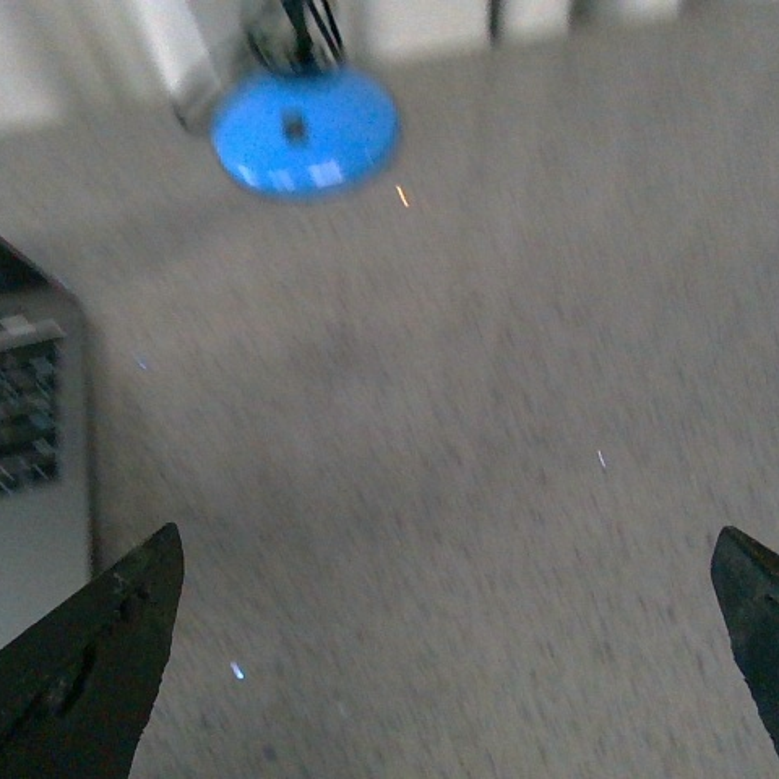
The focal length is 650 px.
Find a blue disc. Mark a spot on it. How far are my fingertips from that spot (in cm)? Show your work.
Where the fingertips would meet: pixel (431, 542), depth ≈ 10.0 cm
Blue disc: pixel (294, 137), depth ≈ 44.1 cm
Forward = object depth - fingertip depth = 44.1 - 10.0 = 34.1 cm
Right of the fingertips ≈ -6.7 cm
Down from the fingertips ≈ -20.1 cm
Distance = √(forward² + right² + down²) = √(34.1² + (-6.7)² + (-20.1)²) = 40.1 cm
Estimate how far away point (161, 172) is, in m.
0.472
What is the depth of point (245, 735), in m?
0.280
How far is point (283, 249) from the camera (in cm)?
42.7
